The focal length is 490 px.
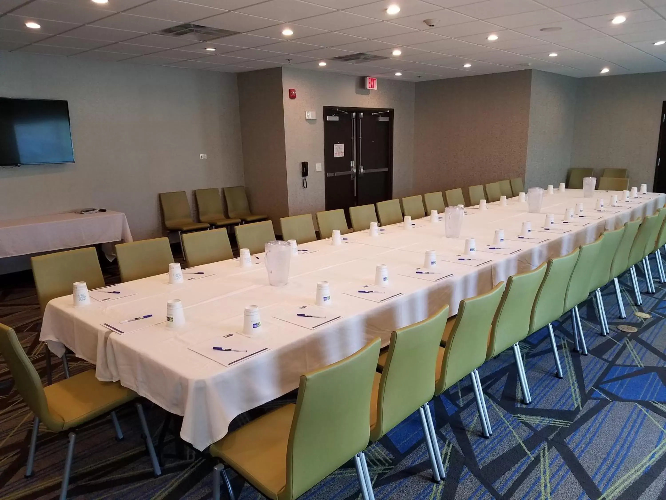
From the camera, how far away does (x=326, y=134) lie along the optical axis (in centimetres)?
903

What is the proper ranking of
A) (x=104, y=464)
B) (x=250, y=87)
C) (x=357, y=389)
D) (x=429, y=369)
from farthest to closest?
(x=250, y=87) → (x=104, y=464) → (x=429, y=369) → (x=357, y=389)

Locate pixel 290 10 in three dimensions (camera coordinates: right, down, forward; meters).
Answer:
(-0.40, -2.25, 4.59)

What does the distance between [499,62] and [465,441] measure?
7006 millimetres

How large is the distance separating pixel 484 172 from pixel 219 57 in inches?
227

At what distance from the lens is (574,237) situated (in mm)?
5031

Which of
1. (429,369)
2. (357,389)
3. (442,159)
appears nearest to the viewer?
(357,389)

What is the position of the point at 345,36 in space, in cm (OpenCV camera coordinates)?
(14, -252, 578)

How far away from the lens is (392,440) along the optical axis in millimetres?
3006

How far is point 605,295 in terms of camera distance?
5.71m

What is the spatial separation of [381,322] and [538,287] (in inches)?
43.6

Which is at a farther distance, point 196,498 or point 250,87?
point 250,87

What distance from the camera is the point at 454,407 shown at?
3369 mm

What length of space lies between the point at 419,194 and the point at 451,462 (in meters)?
8.48

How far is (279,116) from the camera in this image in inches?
323

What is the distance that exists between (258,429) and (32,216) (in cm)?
604

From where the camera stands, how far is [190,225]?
26.0ft

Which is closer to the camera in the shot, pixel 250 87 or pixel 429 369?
pixel 429 369

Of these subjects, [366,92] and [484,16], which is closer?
[484,16]

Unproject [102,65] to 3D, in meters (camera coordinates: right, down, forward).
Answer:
(-3.40, -2.71, 7.19)

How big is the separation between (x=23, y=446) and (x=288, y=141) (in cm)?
620

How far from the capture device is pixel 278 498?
1.84 metres

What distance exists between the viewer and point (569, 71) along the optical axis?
9.56m
